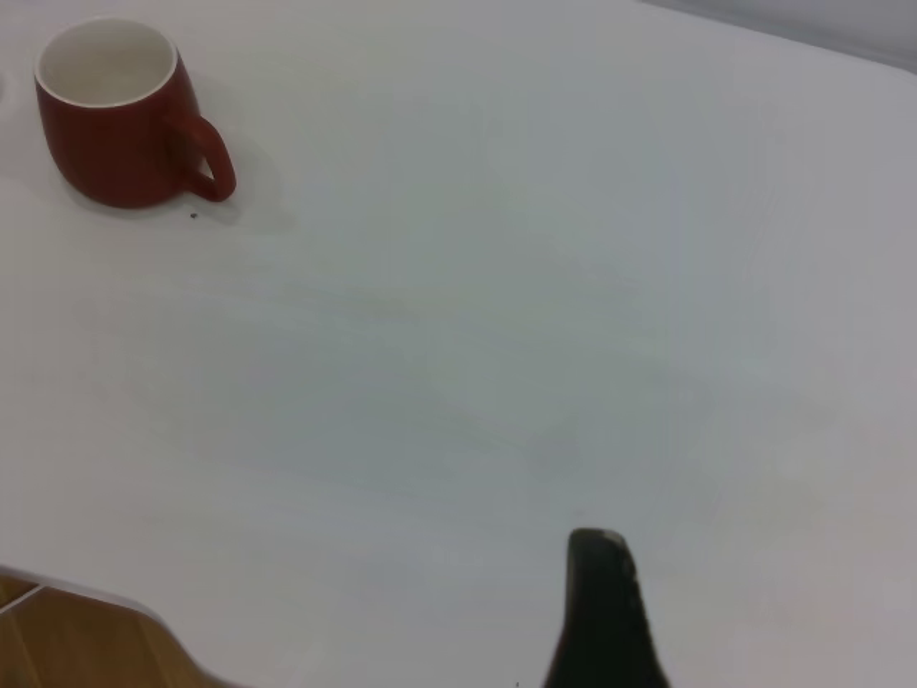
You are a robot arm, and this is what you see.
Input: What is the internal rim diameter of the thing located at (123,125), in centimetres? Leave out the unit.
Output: 8
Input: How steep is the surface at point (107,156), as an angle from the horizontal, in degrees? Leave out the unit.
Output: 87
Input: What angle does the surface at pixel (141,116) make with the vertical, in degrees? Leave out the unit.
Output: 12
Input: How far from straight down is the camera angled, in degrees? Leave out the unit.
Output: 32
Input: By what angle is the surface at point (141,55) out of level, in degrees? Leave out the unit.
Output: 58
